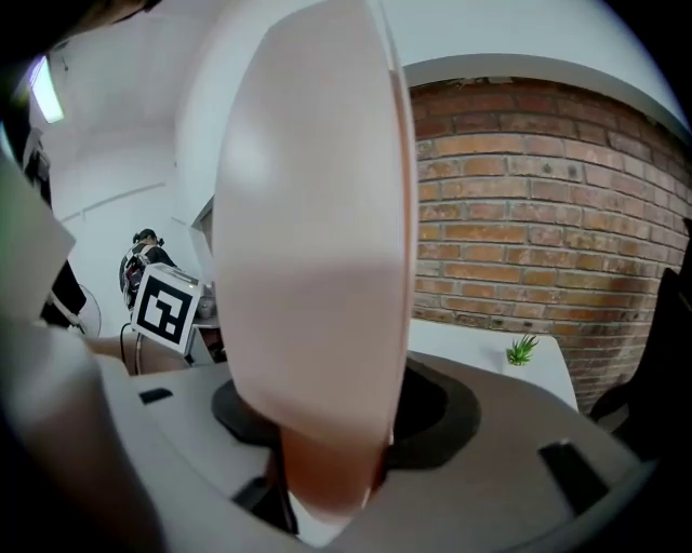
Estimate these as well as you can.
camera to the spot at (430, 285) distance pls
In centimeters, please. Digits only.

50.0

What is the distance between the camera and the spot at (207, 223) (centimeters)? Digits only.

155.0

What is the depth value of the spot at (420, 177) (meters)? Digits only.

0.395

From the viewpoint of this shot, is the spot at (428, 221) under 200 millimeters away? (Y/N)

N

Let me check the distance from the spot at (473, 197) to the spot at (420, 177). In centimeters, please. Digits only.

15.2

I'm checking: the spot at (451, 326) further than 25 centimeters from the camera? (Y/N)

Y

